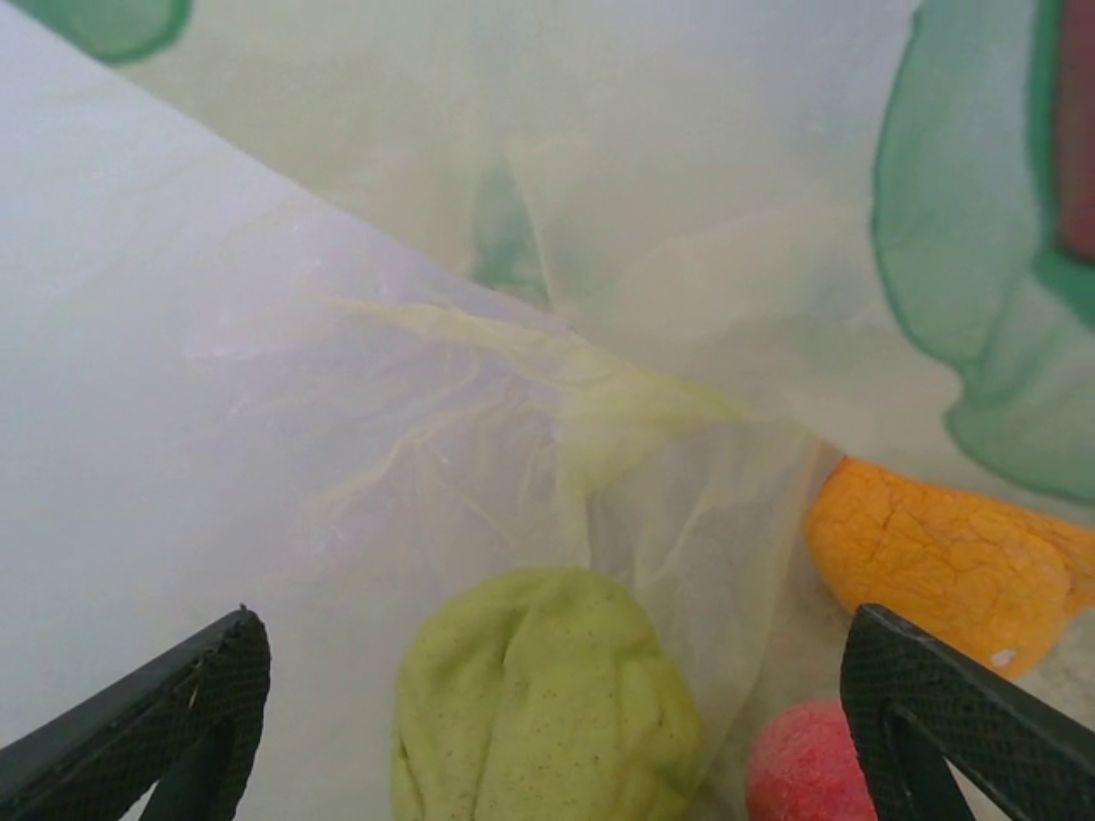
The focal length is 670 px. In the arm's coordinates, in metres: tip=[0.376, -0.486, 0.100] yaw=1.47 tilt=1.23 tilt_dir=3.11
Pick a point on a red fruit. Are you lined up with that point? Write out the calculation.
Red fruit: pixel (804, 777)
Going straight down, the gripper lands at: (622, 798)
Gap right in the picture ≈ 0.038 m
Gap up in the picture ≈ -0.006 m (measured in the arm's xy plane; from this camera angle, the point appears above the landing spot)
Picture right, in the arm's axes = (cos(yaw), sin(yaw)) = (cos(1.47), sin(1.47)) = (0.101, 0.995)
Picture up, in the arm's axes = (-sin(yaw), cos(yaw)) = (-0.995, 0.101)
Move = gap right · picture right + gap up · picture up = 0.038 · (0.101, 0.995) + (-0.006) · (-0.995, 0.101) = (0.010, 0.037) m
Goal = tip + move = (0.376, -0.486) + (0.010, 0.037) = (0.386, -0.449) m
Distance to move = √(0.010² + 0.037²) = 0.038 m
Lined up (within 0.02 m)? 0.038 ≥ 0.02, so no
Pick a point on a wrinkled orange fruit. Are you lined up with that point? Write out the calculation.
Wrinkled orange fruit: pixel (989, 573)
Going straight down, the gripper lands at: (622, 798)
Gap right in the picture ≈ 0.081 m
Gap up in the picture ≈ 0.026 m
Picture right, in the arm's axes = (cos(yaw), sin(yaw)) = (cos(1.47), sin(1.47)) = (0.101, 0.995)
Picture up, in the arm's axes = (-sin(yaw), cos(yaw)) = (-0.995, 0.101)
Move = gap right · picture right + gap up · picture up = 0.081 · (0.101, 0.995) + 0.026 · (-0.995, 0.101) = (-0.018, 0.083) m
Goal = tip + move = (0.376, -0.486) + (-0.018, 0.083) = (0.358, -0.403) m
Distance to move = √((-0.018)² + 0.083²) = 0.085 m
Lined up (within 0.02 m)? 0.085 ≥ 0.02, so no
